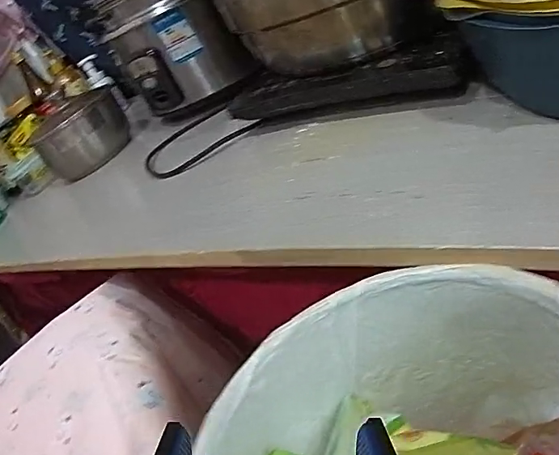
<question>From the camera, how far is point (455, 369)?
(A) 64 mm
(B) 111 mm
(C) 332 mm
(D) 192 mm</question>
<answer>C</answer>
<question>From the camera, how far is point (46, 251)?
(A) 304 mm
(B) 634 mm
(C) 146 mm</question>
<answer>B</answer>
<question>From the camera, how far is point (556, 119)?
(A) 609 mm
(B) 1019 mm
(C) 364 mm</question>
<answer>C</answer>
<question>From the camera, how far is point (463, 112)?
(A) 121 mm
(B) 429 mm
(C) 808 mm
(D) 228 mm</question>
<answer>B</answer>
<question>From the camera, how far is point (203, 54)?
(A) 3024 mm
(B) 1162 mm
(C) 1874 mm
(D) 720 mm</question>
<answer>D</answer>
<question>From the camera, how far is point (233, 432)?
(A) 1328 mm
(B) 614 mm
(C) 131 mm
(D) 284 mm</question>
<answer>D</answer>
